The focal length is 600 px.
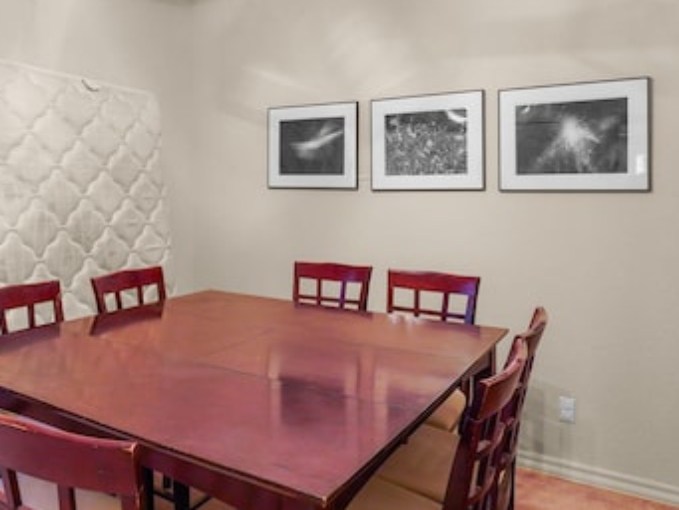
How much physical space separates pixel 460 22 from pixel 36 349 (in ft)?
8.43

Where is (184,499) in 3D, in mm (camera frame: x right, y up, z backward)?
(-561, -857, -2163)

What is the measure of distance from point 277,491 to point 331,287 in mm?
2621

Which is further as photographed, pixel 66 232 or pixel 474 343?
pixel 66 232

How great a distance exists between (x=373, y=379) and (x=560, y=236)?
1.77 meters

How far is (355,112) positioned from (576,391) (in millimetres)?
1806

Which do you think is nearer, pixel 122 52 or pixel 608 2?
pixel 608 2

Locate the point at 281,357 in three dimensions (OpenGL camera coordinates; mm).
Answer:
(-180, -299, -1807)

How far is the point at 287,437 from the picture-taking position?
1250 mm

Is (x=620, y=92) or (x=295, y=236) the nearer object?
(x=620, y=92)

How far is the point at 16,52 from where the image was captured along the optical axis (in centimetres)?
275

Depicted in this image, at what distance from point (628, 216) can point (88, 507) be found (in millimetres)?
2532

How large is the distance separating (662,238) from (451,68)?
1261mm

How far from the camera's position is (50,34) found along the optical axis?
2.92 metres

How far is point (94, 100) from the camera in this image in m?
3.01

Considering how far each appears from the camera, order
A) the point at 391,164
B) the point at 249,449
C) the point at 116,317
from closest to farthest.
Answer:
the point at 249,449 → the point at 116,317 → the point at 391,164

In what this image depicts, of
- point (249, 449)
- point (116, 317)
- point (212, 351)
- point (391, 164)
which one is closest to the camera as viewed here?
point (249, 449)

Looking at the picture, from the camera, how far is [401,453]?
190 cm

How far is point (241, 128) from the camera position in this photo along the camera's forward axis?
12.6ft

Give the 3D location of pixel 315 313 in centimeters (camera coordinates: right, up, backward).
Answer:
(-11, -23, -243)

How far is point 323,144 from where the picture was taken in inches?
140

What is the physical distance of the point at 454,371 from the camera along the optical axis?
174 centimetres

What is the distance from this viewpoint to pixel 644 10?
2.80 meters
